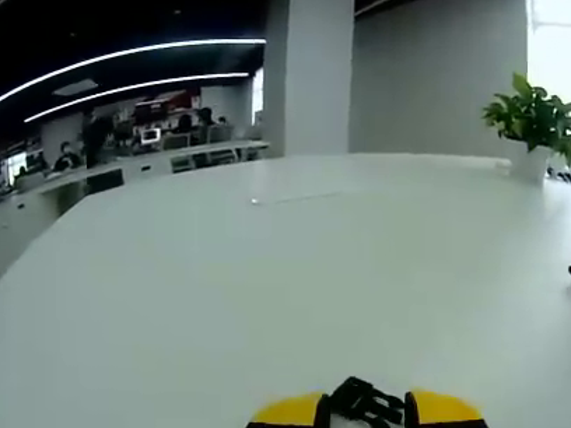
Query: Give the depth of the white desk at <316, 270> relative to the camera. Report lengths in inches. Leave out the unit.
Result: 9.8
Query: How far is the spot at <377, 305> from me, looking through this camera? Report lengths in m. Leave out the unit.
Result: 0.191
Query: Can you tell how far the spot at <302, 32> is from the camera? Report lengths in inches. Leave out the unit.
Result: 104.0
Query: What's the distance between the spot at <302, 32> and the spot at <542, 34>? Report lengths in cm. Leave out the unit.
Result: 222.9
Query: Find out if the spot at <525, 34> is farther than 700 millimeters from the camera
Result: Yes.
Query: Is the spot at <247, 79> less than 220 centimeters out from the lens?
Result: No.
